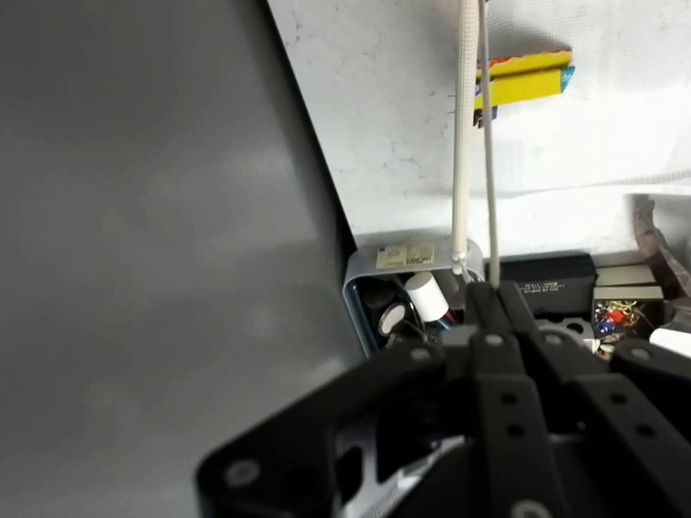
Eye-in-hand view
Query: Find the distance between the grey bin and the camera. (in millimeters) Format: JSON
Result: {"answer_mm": 578}
